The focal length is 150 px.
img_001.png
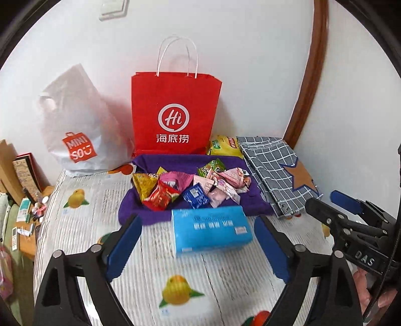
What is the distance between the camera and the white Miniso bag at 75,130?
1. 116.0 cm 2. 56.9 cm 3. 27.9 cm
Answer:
3
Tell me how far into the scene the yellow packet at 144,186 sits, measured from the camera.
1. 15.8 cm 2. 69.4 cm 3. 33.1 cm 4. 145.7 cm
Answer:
3
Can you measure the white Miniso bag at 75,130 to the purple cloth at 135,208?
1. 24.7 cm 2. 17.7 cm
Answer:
1
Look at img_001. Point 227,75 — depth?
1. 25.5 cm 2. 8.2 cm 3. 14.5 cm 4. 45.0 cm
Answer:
4
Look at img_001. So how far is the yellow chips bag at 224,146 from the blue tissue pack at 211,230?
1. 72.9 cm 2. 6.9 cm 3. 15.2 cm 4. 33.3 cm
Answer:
4
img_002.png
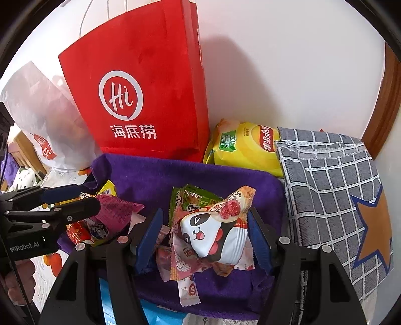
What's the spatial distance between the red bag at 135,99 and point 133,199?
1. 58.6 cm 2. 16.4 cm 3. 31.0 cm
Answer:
2
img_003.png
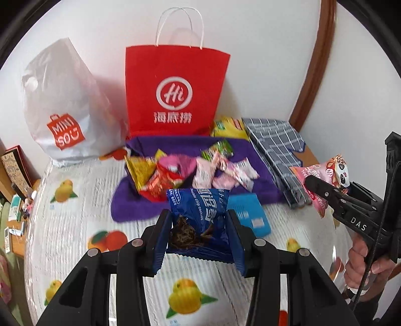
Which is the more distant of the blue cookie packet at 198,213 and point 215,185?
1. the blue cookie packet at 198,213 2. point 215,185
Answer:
2
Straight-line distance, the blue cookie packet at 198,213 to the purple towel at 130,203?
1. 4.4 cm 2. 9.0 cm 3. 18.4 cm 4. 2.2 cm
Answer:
3
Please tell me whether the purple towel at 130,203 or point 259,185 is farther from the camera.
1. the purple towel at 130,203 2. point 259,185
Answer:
2
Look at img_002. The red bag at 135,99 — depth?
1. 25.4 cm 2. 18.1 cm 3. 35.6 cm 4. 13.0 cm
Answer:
2
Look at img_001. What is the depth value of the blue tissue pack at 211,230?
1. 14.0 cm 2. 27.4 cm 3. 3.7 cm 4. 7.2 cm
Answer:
2
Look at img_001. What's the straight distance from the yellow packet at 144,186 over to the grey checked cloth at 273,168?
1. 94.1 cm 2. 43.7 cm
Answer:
2
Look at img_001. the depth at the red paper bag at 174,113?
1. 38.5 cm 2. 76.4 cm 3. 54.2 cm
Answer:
1
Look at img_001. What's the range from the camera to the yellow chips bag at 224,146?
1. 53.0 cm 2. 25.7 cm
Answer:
1
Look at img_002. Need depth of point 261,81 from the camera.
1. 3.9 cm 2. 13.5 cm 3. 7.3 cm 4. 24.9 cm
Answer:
4
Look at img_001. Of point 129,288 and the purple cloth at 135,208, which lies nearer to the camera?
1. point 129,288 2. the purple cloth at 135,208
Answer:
1
